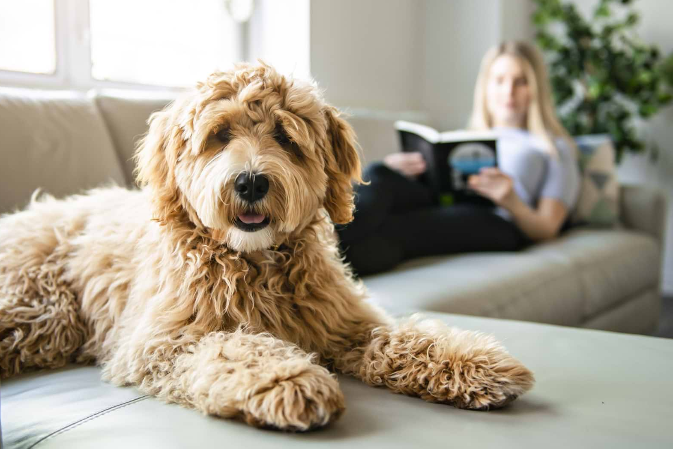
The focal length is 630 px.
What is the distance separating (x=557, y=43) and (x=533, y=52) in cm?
106

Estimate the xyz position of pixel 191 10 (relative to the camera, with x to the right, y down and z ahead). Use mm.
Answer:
(-829, -1223, 3553)

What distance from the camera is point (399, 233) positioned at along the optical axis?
2.68 meters

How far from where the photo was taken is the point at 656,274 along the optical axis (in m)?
3.78

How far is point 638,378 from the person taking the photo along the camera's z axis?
4.32ft

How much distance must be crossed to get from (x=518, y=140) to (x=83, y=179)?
2403 millimetres

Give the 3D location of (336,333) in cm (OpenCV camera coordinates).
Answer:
(0, 24, 141)

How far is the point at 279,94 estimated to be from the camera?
1.33 m

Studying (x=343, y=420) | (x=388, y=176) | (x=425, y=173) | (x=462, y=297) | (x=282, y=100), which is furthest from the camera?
(x=425, y=173)

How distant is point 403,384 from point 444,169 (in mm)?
2126

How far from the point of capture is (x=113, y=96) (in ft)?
7.64

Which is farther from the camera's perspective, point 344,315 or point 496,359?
point 344,315

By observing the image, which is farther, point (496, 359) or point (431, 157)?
point (431, 157)

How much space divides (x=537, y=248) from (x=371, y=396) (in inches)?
87.4

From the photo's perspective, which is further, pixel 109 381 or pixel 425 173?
pixel 425 173

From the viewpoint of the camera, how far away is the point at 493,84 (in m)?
3.75

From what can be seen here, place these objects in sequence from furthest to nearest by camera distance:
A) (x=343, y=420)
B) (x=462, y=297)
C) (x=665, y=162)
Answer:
(x=665, y=162) > (x=462, y=297) > (x=343, y=420)

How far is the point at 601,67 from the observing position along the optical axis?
450 centimetres

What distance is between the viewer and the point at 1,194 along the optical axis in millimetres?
1807

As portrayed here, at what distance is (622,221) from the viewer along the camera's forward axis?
4.01 metres

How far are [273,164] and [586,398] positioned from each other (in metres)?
0.75

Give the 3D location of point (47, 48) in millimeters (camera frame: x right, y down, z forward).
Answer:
(-1285, -784, 2756)

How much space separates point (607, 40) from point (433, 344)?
13.2 ft
